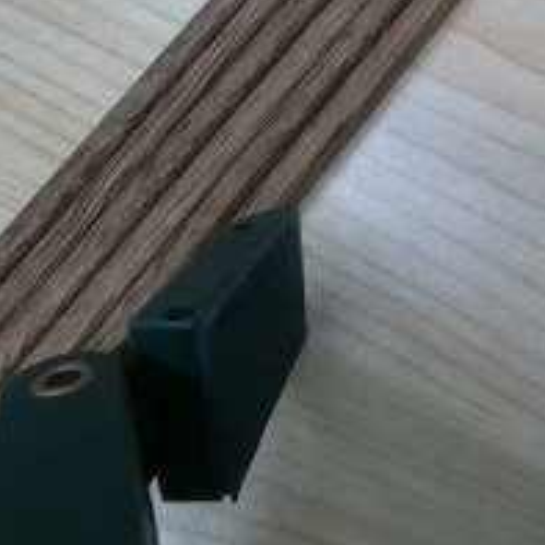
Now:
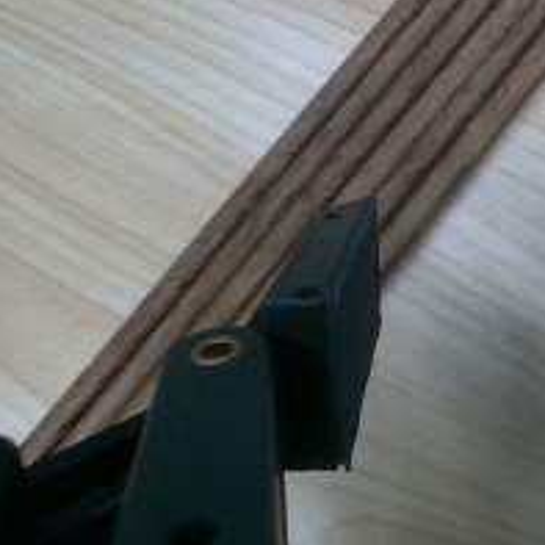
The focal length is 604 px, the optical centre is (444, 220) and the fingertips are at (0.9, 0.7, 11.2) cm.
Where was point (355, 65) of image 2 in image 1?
[214, 11]
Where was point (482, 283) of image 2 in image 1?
[363, 264]
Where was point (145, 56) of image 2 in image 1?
out of view
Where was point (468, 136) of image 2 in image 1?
[347, 90]
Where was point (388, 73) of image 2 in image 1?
[253, 19]
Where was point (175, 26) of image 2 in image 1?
out of view
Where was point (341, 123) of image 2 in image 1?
[195, 80]
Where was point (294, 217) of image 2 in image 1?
[131, 196]
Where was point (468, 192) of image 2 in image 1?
[350, 157]
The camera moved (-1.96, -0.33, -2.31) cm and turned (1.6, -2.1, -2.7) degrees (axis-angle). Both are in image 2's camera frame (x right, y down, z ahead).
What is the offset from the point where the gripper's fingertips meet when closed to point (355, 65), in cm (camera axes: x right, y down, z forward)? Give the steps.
In image 1: (214, 11)
Lens distortion: small
Corrected for the turn = (214, 11) rotated by (-1.6, 2.1, 2.7) degrees = (250, 22)
Parallax in x = 250 - 355 = -105 px
Pixels from centre = 250 - 444 = -194 px
Depth = (focal length * move right - pixels from centre * move ahead) / parallax = (604 * (-1.96) - (-194) * (-2.31)) / (-105) = (-1183.84 - 448.14) / (-105) = -1631.98 / (-105) = 15.5 cm
Right of the camera = (x - centre x) * depth / focal length = (355 - 444) * 15.5 / 604 = -2.3 cm
Down from the camera = (y - centre y) * depth / focal length = (65 - 220) * 15.5 / 604 = -4.0 cm
Offset = (right, down, depth) - fingertips = (-2.3, -4.0, 15.5) - (0.9, 0.7, 11.2) = (-3.2, -4.7, 4.3) cm
If I closed now, would that point be between the fingertips? no
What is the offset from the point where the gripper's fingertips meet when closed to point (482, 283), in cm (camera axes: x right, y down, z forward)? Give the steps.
In image 1: (363, 264)
Lens distortion: small
Corrected for the turn = (363, 264) rotated by (-1.6, 2.1, 2.7) degrees = (383, 277)
Parallax in x = 383 - 482 = -99 px
Pixels from centre = 383 - 444 = -61 px
Depth = (focal length * move right - pixels from centre * move ahead) / parallax = (604 * (-1.96) - (-61) * (-2.31)) / (-99) = (-1183.84 - 140.91) / (-99) = -1324.75 / (-99) = 13.4 cm
Right of the camera = (x - centre x) * depth / focal length = (482 - 444) * 13.4 / 604 = 0.8 cm
Down from the camera = (y - centre y) * depth / focal length = (283 - 220) * 13.4 / 604 = 1.4 cm
Offset = (right, down, depth) - fingertips = (0.8, 1.4, 13.4) - (0.9, 0.7, 11.2) = (-0.1, 0.7, 2.2) cm
If I closed now, would that point be between the fingertips? no
